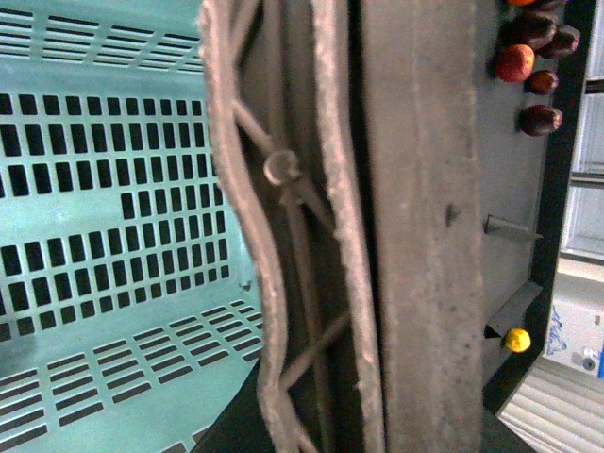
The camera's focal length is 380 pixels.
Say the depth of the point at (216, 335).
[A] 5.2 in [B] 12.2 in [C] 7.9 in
[B] 12.2 in
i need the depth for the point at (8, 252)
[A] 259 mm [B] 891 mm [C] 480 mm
[A] 259 mm
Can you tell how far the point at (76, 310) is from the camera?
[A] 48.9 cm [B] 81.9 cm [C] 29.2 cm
[C] 29.2 cm
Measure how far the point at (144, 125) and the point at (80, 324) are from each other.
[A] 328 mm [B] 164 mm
[B] 164 mm
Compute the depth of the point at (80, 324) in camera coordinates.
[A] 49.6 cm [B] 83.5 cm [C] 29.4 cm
[C] 29.4 cm
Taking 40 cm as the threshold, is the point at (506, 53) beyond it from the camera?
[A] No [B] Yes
[B] Yes
